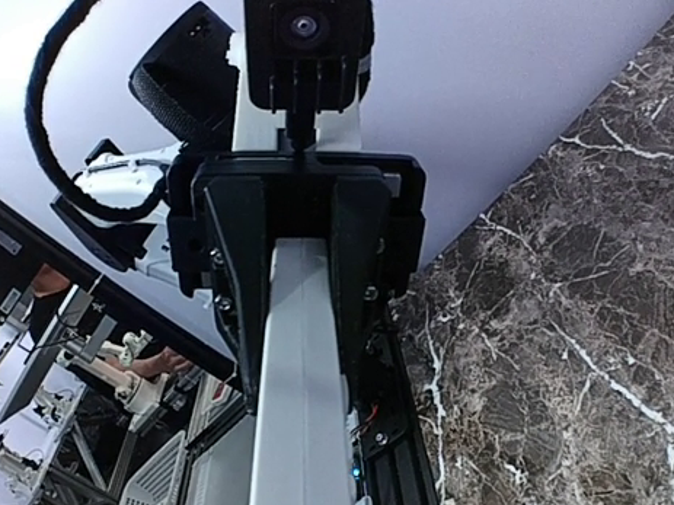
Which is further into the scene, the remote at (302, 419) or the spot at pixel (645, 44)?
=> spot at pixel (645, 44)
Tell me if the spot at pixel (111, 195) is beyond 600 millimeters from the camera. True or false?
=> false
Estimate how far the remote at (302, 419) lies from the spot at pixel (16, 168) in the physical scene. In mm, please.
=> 756
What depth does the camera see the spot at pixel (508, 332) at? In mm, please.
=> 503
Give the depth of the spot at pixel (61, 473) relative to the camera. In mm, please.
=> 2898
